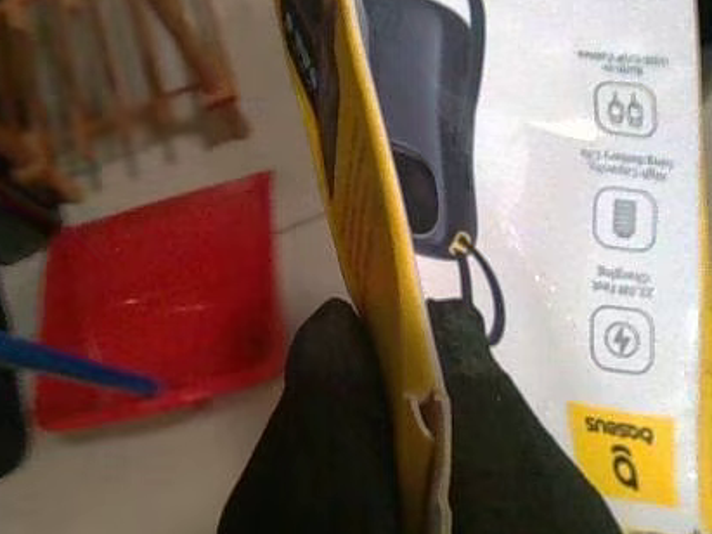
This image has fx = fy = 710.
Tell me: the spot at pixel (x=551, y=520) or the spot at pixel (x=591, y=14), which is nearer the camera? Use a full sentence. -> Weighing the spot at pixel (x=551, y=520) against the spot at pixel (x=591, y=14) for camera distance, the nearer is the spot at pixel (x=551, y=520).
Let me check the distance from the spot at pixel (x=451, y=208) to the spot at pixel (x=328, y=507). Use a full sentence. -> The spot at pixel (x=451, y=208) and the spot at pixel (x=328, y=507) are 7.1 centimeters apart.
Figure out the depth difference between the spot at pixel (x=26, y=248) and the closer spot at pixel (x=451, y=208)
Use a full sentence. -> The depth gap between the spot at pixel (x=451, y=208) and the farther spot at pixel (x=26, y=248) is 65.1 centimeters.
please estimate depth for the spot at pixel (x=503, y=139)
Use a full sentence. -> The camera is separated from the spot at pixel (x=503, y=139) by 13.2 centimeters.
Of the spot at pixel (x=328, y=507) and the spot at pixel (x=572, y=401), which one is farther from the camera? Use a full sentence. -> Of the spot at pixel (x=572, y=401) and the spot at pixel (x=328, y=507), the one farther from the camera is the spot at pixel (x=572, y=401).
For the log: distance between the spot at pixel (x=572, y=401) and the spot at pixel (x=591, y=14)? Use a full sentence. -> As the crow flies, the spot at pixel (x=572, y=401) to the spot at pixel (x=591, y=14) is 7.6 centimeters.
